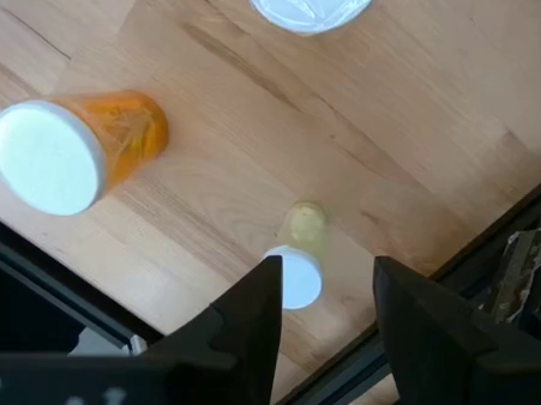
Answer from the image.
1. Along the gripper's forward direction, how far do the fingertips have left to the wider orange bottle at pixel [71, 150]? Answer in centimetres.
4.1 centimetres forward.
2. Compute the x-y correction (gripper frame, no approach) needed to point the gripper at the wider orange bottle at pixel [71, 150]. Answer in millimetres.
The gripper should go 92 millimetres left and 25 millimetres up.
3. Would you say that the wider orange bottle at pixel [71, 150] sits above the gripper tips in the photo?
Yes.
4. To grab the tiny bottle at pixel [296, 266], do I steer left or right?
Left, no doubt.
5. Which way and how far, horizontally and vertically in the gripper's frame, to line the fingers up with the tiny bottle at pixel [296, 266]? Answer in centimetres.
The sideways and vertical offset from the gripper's axis to the tiny bottle at pixel [296, 266] is 1.0 centimetres left and 2.0 centimetres down.
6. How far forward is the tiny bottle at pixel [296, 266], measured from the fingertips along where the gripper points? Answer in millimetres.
About 38 millimetres, forward only.
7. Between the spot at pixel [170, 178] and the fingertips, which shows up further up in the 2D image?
The spot at pixel [170, 178] is further up in the 2D image.
